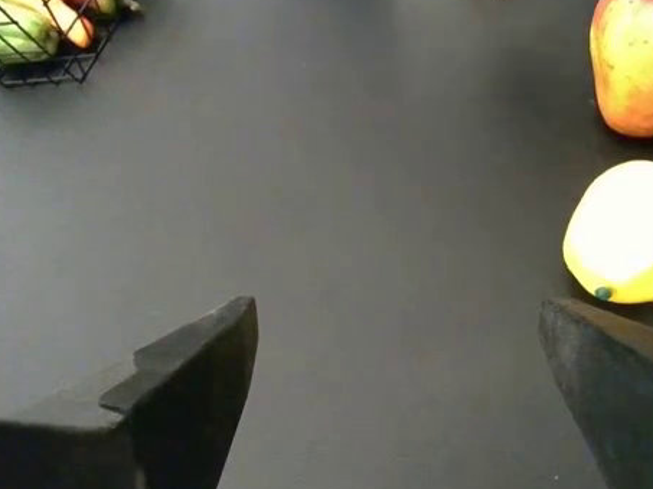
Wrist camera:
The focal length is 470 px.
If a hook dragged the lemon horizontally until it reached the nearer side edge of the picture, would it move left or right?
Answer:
right
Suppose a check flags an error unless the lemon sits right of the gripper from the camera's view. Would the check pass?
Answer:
yes
